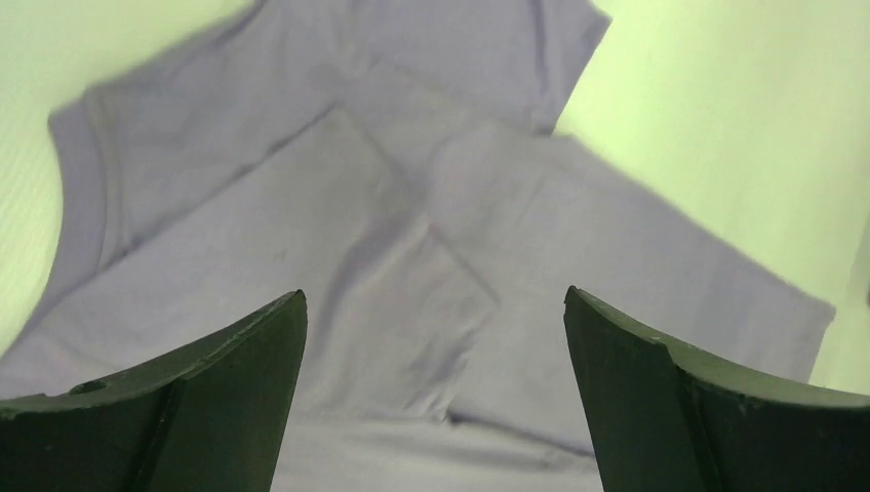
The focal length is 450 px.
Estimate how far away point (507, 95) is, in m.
0.301
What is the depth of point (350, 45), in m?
0.259
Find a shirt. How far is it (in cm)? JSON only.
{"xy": [410, 205], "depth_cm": 28.6}
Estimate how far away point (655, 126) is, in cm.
35.4
